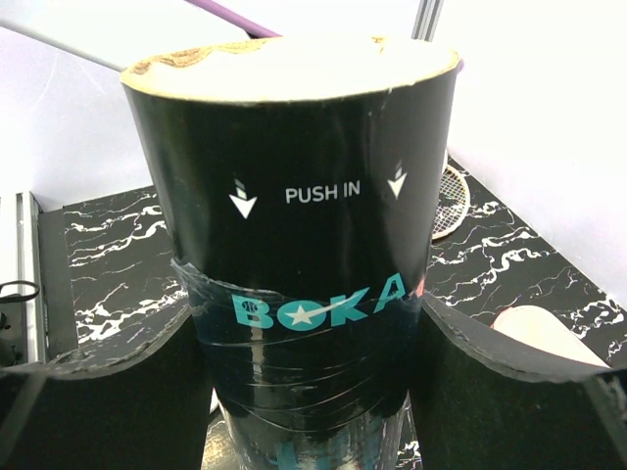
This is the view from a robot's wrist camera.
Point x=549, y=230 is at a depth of 636 millimeters.
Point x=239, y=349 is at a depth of 84 millimeters.
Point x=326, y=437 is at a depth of 98 millimeters.
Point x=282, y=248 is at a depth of 66 millimeters.
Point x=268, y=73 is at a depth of 67 millimeters.
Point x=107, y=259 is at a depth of 539 millimeters.
